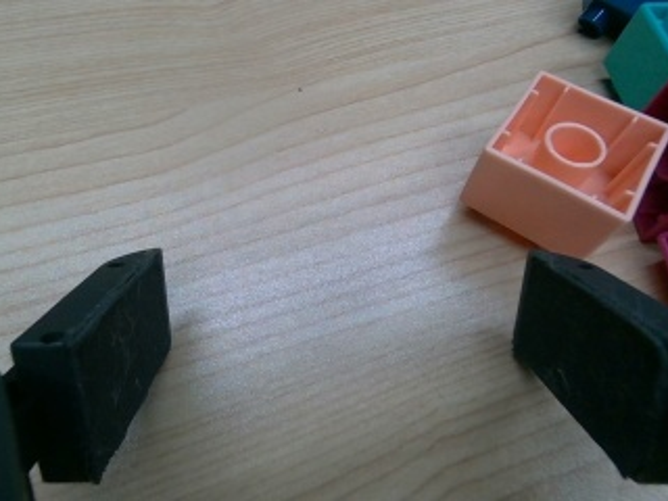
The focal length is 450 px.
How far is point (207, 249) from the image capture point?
0.368 ft

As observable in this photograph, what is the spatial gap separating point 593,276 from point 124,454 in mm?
94

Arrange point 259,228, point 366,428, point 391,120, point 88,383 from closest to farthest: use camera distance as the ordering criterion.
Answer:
1. point 88,383
2. point 366,428
3. point 259,228
4. point 391,120

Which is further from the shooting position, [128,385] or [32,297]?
[32,297]

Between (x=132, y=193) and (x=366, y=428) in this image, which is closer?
(x=366, y=428)

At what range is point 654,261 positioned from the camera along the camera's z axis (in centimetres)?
11.9

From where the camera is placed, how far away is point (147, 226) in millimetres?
114

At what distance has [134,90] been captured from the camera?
0.447 ft

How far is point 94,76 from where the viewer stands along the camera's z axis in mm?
138

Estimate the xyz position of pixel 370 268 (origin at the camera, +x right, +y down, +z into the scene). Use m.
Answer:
(0.009, 0.004, 0.113)

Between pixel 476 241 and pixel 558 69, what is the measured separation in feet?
0.244

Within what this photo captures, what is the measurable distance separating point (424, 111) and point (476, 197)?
0.130ft

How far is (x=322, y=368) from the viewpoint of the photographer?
0.329ft

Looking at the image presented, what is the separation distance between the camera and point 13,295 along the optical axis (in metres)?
0.102

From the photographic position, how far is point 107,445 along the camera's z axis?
63 millimetres

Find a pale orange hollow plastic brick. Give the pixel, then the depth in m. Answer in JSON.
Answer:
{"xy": [564, 161], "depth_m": 0.102}

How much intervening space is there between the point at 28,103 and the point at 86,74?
0.78 inches

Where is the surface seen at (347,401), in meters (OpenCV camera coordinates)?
(0.003, 0.032, 0.097)
